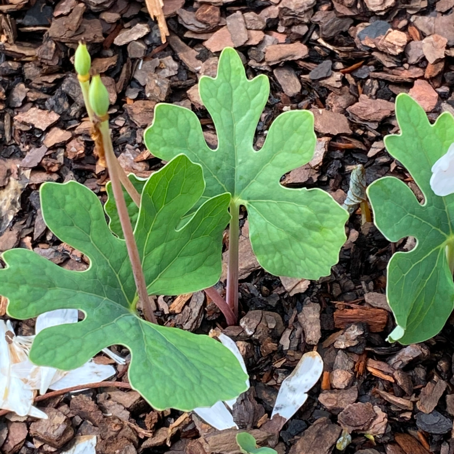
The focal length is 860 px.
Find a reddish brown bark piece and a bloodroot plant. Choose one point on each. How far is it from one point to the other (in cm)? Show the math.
Reddish brown bark piece: pixel (362, 316), depth ≈ 42.7 cm
Bloodroot plant: pixel (255, 177), depth ≈ 38.9 cm
Difference across the image ≈ 8.6 cm
Depth difference = 42.7 − 38.9 = 3.8 cm
Total distance = √(difference across the image² + depth difference²) = √(8.6² + 3.8²) = 9.4 cm
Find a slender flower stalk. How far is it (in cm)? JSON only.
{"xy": [118, 191], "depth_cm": 31.0}
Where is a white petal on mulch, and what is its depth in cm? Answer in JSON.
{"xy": [219, 407], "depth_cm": 40.3}
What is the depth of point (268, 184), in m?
0.385
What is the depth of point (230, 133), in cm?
39.3
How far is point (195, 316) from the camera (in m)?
0.436
